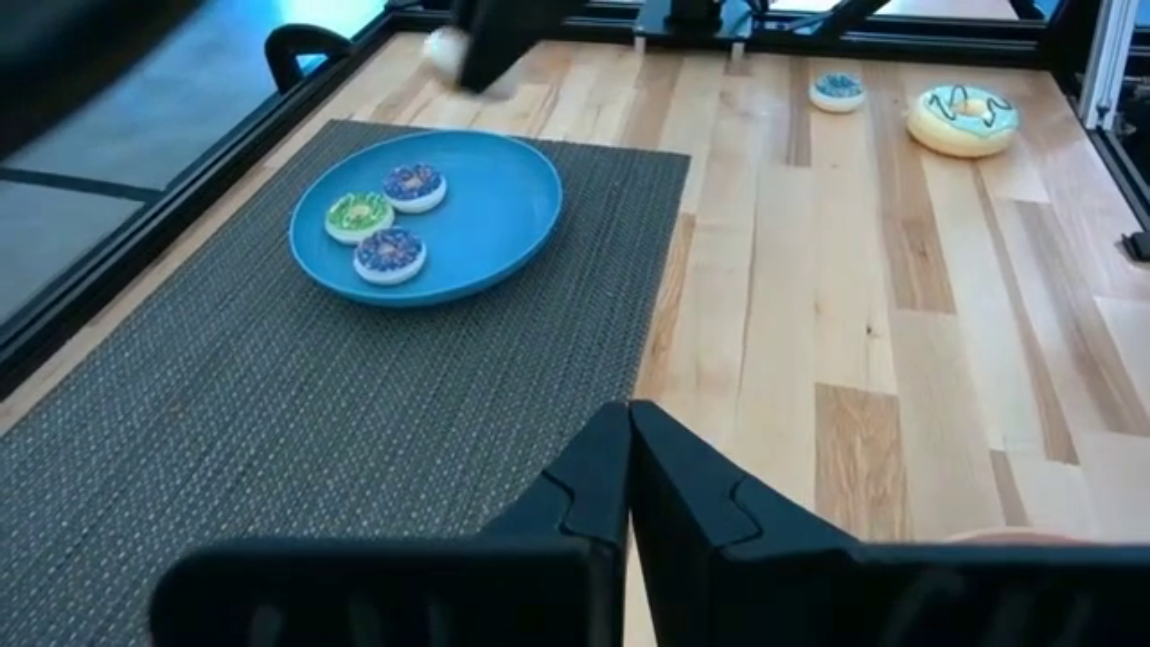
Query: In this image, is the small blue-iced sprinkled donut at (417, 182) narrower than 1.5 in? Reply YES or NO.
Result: NO
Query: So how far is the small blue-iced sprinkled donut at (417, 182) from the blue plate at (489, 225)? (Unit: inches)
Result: around 2.9 in
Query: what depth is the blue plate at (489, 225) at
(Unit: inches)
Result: around 17.4 in
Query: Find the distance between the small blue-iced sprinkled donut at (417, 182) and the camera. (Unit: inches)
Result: around 18.1 in
